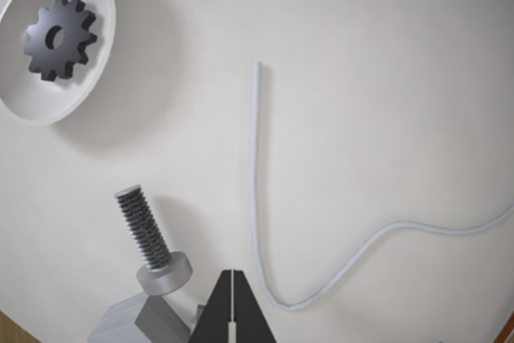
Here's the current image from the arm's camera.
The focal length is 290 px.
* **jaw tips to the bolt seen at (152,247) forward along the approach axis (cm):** 1.4
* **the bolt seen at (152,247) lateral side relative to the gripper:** left
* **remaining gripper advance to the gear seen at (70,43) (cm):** 6.9
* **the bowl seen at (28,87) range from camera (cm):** 13.9
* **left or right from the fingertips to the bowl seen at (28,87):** left
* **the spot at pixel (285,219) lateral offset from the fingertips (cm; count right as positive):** 2.9
